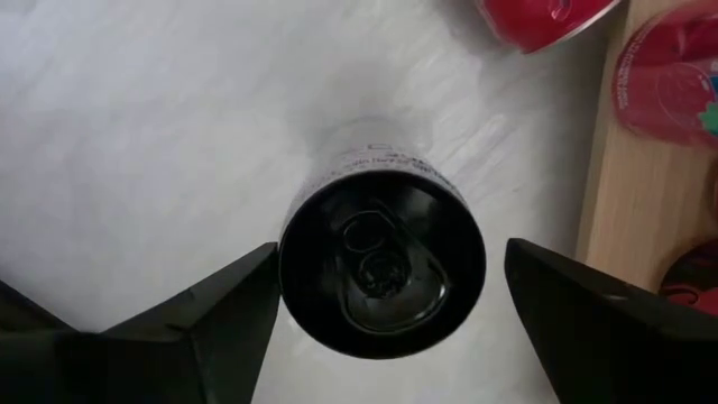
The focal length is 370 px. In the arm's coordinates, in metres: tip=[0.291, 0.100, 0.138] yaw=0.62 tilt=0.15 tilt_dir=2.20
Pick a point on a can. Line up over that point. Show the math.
Can: pixel (381, 269)
Spot straight below the gripper: (390, 265)
Offset right in the picture ≈ -0.004 m
Offset up in the picture ≈ 0.002 m
Picture right, in the arm's axes = (cos(yaw), sin(yaw)) = (cos(0.62), sin(0.62)) = (0.814, 0.581)
Picture up, in the arm's axes = (-sin(yaw), cos(yaw)) = (-0.581, 0.814)
Move = offset right × picture right + offset up × picture up = -0.004 × (0.814, 0.581) + 0.002 × (-0.581, 0.814) = (-0.004, -0.001) m
New position = tip + move = (0.291, 0.100) + (-0.004, -0.001) = (0.287, 0.099) m
Distance to move = √((-0.004)² + (-0.001)²) = 0.004 m
Lined up before moving (within 0.02 m)? 0.004 < 0.02, so yes
